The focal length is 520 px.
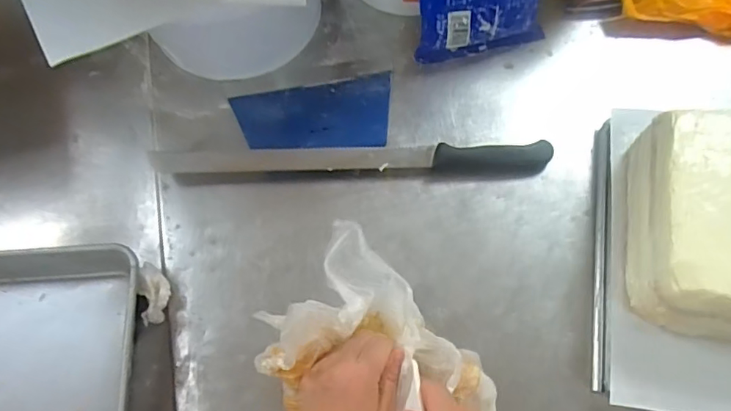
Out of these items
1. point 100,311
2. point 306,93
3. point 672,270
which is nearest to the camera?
point 672,270

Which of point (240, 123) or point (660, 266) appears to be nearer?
point (660, 266)

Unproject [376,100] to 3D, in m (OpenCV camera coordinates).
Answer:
(0.012, -0.114, 0.564)

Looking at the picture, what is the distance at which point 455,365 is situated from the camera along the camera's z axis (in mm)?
436

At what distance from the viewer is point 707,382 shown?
456 millimetres

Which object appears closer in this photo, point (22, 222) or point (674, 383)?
point (674, 383)

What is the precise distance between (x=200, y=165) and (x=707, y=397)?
1.706 feet

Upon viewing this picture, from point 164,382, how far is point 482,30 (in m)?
0.476

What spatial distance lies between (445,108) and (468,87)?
0.037 meters

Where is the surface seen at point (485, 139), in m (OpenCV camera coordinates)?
(0.127, -0.070, 0.550)

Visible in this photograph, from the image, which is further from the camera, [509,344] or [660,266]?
[509,344]

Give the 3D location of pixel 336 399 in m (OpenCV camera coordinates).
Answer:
(-0.023, 0.152, 0.406)

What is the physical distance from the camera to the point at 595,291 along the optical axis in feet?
1.610

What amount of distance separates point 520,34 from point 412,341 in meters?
0.359

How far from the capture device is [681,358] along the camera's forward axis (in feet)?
1.491

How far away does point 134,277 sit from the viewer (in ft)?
1.551

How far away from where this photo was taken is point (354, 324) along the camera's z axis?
17.12 inches

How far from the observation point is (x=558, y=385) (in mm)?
465

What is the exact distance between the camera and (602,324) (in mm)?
478

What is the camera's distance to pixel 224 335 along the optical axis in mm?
492

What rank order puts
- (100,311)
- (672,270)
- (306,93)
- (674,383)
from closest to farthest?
(672,270) → (674,383) → (100,311) → (306,93)

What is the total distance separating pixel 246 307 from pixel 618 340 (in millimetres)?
339
